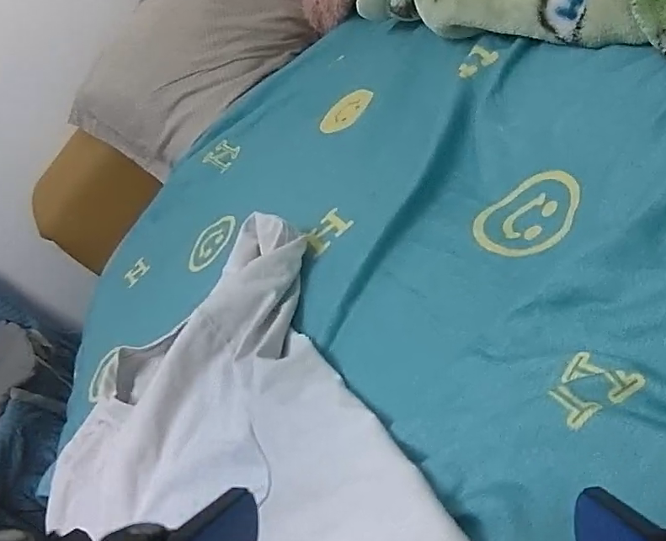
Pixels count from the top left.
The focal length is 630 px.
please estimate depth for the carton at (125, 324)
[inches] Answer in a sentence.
I can't find the carton in this picture.

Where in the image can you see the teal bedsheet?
(575, 331)

